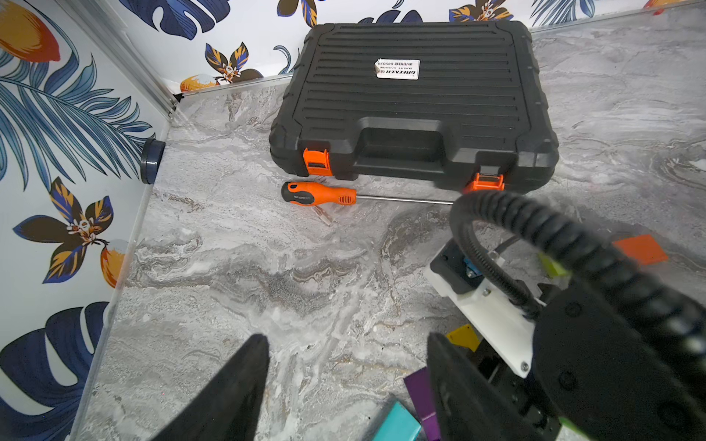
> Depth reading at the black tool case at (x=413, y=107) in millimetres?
About 335 mm
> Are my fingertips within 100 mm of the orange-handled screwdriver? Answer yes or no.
No
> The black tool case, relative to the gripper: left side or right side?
Right
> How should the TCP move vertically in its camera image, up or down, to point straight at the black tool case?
Up
